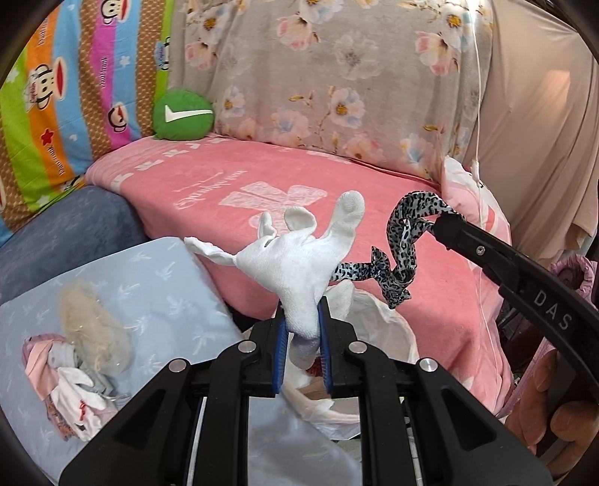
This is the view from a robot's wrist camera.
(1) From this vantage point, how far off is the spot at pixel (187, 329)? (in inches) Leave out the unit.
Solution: 12
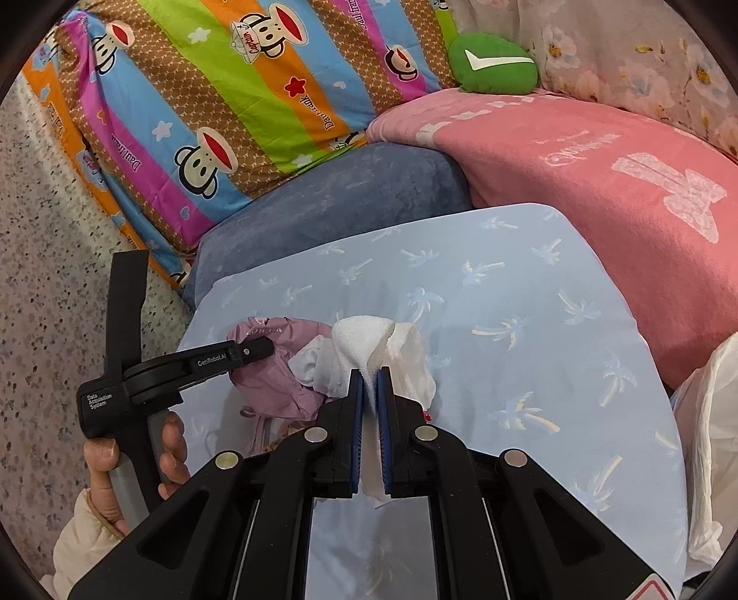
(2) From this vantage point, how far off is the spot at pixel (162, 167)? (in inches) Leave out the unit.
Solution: 23
